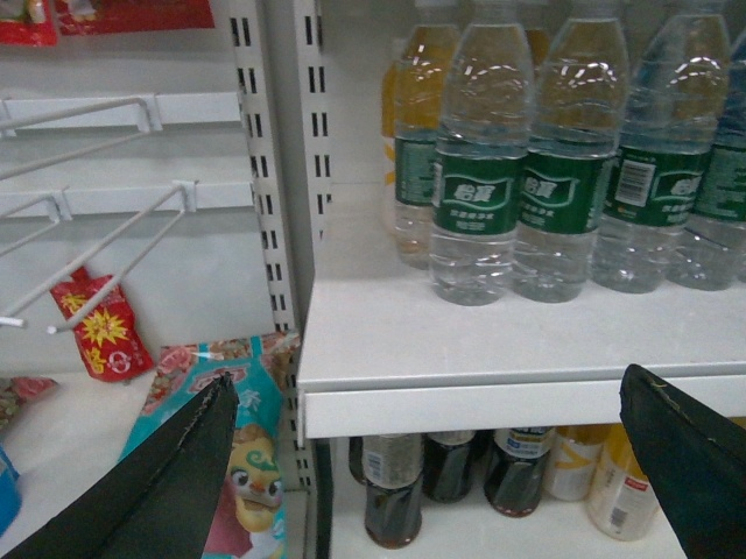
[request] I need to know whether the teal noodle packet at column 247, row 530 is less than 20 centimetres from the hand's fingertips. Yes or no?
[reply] no
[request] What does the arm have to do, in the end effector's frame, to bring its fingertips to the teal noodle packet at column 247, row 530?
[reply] left: 13.1 centimetres, down: 33.3 centimetres, forward: 18.2 centimetres
